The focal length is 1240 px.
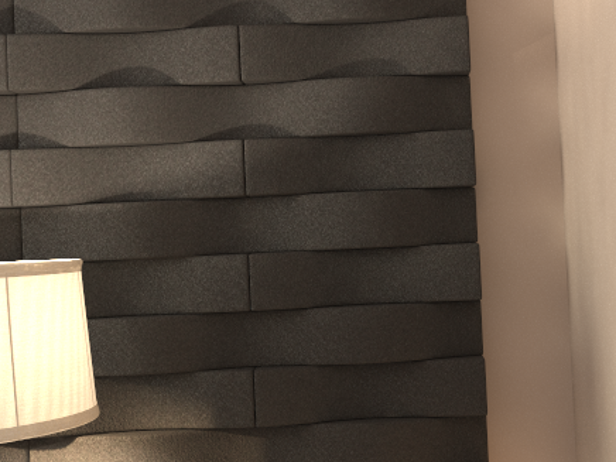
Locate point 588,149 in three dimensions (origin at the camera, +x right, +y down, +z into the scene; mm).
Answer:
(422, -123, 1835)

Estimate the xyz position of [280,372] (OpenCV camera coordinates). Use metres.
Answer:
(-0.05, 0.24, 2.17)

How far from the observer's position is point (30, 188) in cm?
220

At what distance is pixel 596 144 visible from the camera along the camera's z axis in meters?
1.74

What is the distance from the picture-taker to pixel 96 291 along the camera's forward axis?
2216 mm

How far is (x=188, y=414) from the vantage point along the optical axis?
2.20 m

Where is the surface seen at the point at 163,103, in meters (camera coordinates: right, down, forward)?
(-0.25, -0.22, 2.19)

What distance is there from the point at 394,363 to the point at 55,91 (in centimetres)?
76

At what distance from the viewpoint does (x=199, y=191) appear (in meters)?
2.19

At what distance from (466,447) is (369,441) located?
18cm

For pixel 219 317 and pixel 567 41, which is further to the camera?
pixel 219 317

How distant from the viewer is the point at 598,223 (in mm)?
1770

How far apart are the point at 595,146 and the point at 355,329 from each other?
59 cm

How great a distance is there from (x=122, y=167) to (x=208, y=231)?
0.62 ft

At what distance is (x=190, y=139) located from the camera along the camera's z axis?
2.20m

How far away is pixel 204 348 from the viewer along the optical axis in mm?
2199

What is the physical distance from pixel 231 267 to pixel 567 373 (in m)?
0.63

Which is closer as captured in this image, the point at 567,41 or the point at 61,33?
the point at 567,41

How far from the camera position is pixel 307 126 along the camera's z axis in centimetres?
218

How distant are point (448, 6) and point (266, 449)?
844 millimetres
